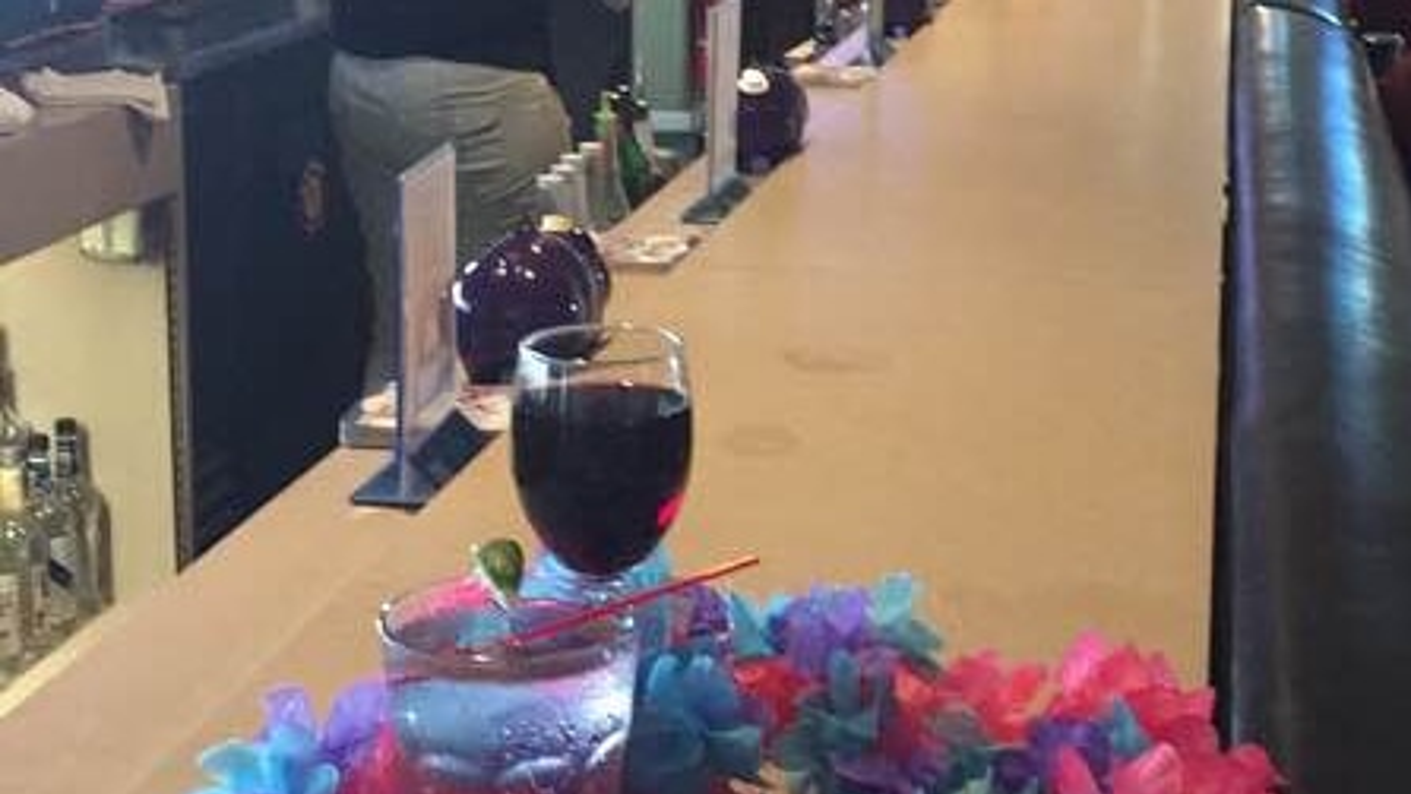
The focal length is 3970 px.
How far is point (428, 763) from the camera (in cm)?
141.1
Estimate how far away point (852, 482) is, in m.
1.919
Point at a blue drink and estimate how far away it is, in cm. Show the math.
Pixel: (514, 700)
Opposite edges: (381, 621), (621, 767)
Apparent span = √((621 − 381)² + (767 − 621)²) = 281 px
Actual span ≈ 10.1 cm
Distance = focal length × actual span / apparent span = 3970 × 10.1 / 281 = 142.7 cm
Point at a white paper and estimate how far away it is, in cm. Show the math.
Pixel: (425, 298)
Opposite edges: (409, 457), (441, 147)
Apparent span = √((441 − 409)² + (457 − 147)²) = 312 px
Actual span ≈ 15.4 cm
Distance = focal length × actual span / apparent span = 3970 × 15.4 / 312 = 196.0 cm
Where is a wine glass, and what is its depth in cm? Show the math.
Pixel: (602, 447)
Opposite edges: (596, 602), (605, 327)
Apparent span = √((605 − 596)² + (602 − 327)²) = 275 px
Actual span ≈ 11.4 cm
Distance = focal length × actual span / apparent span = 3970 × 11.4 / 275 = 164.6 cm
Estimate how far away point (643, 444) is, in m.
1.639
